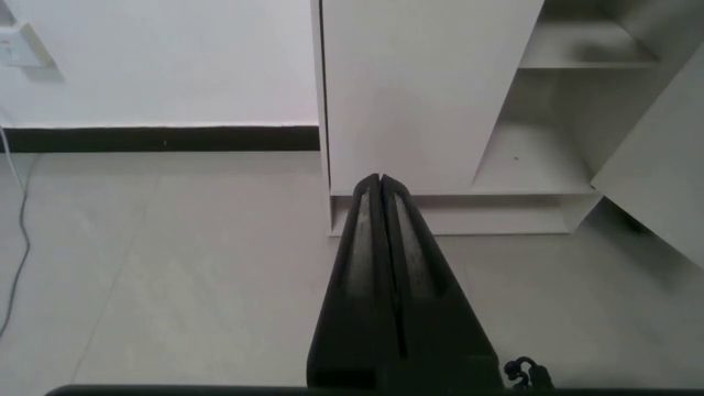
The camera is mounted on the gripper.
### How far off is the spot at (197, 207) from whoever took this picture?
~69.5 centimetres

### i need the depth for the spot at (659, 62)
~44.4 centimetres

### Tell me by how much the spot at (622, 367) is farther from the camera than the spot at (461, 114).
~7.5 centimetres

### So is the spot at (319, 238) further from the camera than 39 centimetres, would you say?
yes

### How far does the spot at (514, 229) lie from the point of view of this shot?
~67.0 centimetres

